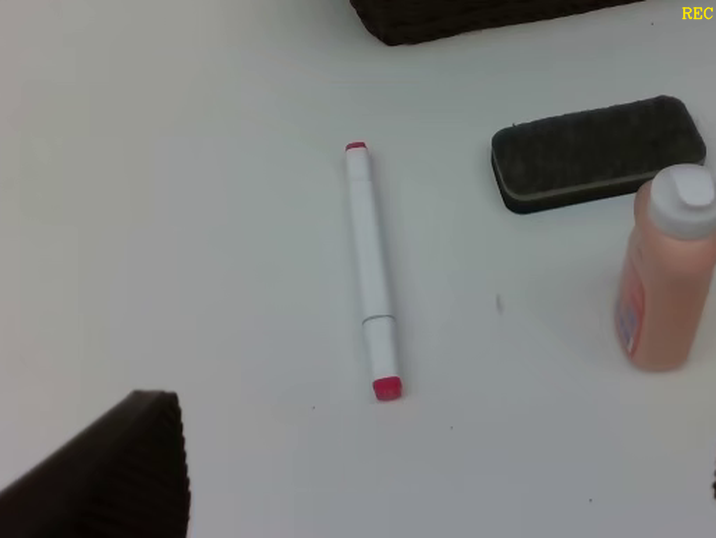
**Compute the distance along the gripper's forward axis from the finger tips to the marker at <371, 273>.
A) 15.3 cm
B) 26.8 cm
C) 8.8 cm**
B

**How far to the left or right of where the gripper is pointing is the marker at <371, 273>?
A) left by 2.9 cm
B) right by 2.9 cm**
A

